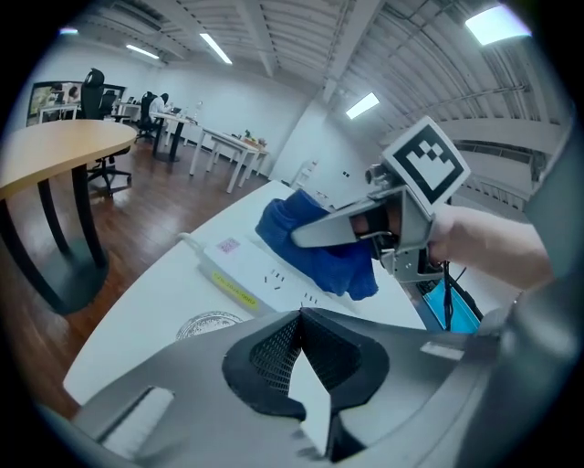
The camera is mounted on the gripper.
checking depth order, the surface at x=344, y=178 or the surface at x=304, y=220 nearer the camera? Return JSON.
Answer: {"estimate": "surface at x=304, y=220"}
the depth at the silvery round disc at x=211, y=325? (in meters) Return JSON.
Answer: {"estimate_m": 0.095}
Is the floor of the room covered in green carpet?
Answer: No, it's brown wood-look flooring.
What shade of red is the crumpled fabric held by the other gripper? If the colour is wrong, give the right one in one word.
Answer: Blue
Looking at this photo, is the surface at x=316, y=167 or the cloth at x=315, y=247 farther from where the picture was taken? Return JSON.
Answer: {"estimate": "surface at x=316, y=167"}
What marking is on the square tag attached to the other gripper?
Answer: It has a black-and-white blocky fiducial pattern.
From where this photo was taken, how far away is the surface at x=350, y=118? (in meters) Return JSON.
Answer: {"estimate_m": 2.264}
